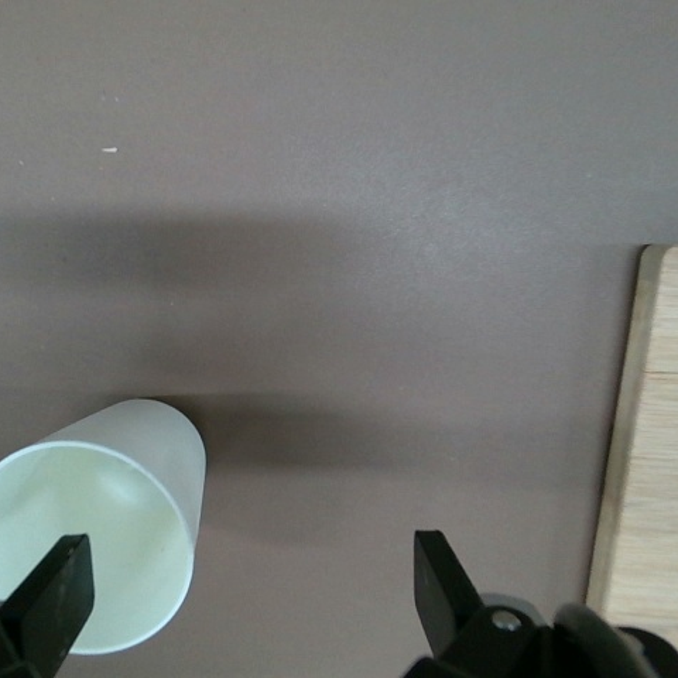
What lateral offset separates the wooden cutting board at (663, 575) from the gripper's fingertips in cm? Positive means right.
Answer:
17.9
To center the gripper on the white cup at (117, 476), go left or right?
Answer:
left
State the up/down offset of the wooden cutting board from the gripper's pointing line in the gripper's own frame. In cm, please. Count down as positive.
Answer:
5.4
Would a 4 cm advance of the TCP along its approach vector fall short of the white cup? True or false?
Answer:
true
